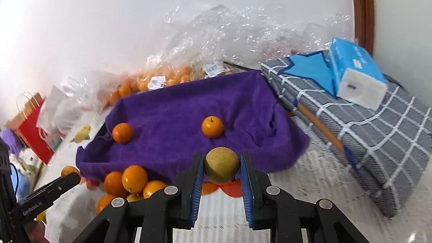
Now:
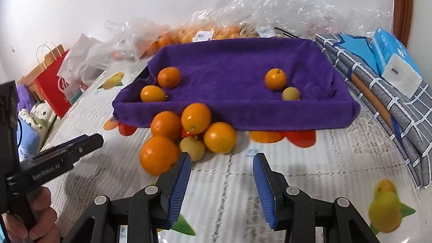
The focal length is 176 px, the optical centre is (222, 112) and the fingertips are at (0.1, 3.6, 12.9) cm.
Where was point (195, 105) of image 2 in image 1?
[132, 167]
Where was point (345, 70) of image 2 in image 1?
[291, 100]
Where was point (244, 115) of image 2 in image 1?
[182, 168]
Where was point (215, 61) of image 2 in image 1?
[166, 109]
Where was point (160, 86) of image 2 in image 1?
[116, 141]
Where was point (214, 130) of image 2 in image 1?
[149, 189]
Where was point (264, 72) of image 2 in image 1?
[202, 120]
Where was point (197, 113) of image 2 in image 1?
[132, 175]
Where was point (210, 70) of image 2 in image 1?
[160, 120]
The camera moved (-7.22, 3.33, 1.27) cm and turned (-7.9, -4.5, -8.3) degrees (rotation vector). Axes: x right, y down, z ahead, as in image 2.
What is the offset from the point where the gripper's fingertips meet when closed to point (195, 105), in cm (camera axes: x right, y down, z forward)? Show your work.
In image 1: (132, 167)
Lens distortion: too large to triangulate
Estimated depth ≈ 18.5 cm
Right of the camera = (x - centre x) * depth / focal length = (195 - 222) * 18.5 / 176 = -2.8 cm
Down from the camera = (y - centre y) * depth / focal length = (105 - 112) * 18.5 / 176 = -0.7 cm
Offset = (right, down, depth) - fingertips = (-2.8, -0.7, 18.5) - (0.1, 3.6, 12.9) = (-2.9, -4.3, 5.6) cm
Between the fingers? no
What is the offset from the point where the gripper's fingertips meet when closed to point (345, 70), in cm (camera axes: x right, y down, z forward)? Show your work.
In image 1: (291, 100)
Lens distortion: too large to triangulate
Estimated depth ≈ 23.5 cm
Right of the camera ≈ 20.6 cm
Down from the camera ≈ -7.0 cm
Offset = (right, down, depth) - fingertips = (20.6, -7.0, 23.5) - (0.1, 3.6, 12.9) = (20.5, -10.6, 10.6) cm
Between the fingers? no
